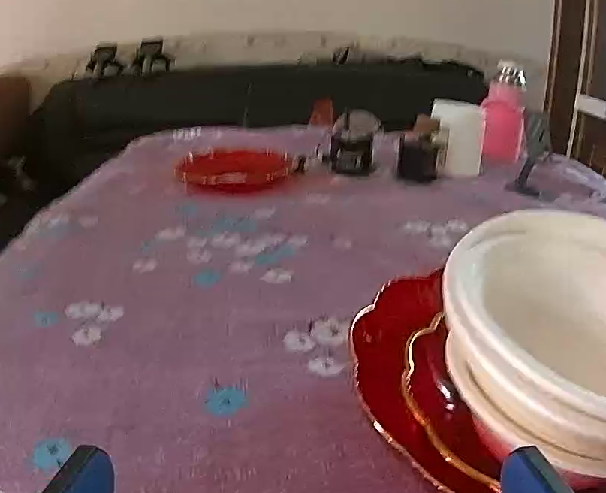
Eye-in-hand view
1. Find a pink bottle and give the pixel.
(504, 119)
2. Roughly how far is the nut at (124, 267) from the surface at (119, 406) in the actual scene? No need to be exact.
Not found
